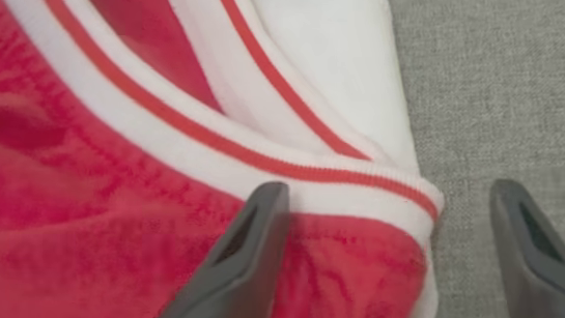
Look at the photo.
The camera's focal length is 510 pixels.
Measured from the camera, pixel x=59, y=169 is 12.5 cm away.
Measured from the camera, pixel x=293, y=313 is 9.7 cm away.
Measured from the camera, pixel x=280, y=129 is 12.3 cm away.
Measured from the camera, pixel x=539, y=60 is 12.0 cm away.
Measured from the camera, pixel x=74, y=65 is 12.8 cm away.
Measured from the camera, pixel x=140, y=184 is 11.9 cm away.
